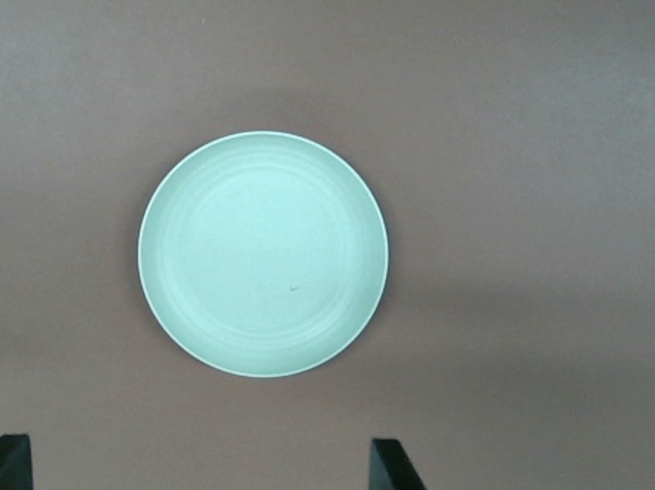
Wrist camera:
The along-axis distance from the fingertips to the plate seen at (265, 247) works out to 0.383 m.
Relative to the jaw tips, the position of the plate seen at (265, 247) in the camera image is higher.
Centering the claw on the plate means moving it 0.034 m to the right and 0.010 m up.
